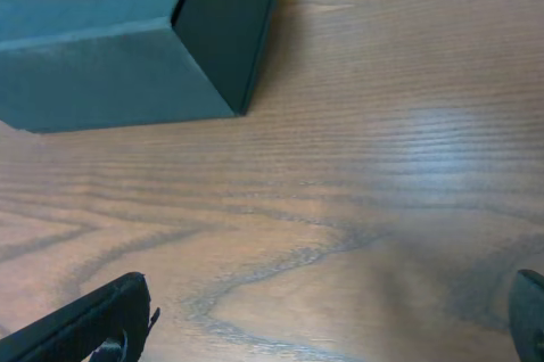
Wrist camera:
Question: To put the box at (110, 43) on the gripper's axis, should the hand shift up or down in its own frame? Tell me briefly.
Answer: It's up.

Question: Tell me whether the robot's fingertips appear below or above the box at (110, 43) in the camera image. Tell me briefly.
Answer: In the camera image, the robot's fingertips are below the box at (110, 43).

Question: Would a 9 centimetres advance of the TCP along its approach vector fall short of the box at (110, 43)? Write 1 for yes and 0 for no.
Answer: 1

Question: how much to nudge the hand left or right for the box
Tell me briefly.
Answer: 12.0 centimetres to the left, approximately.

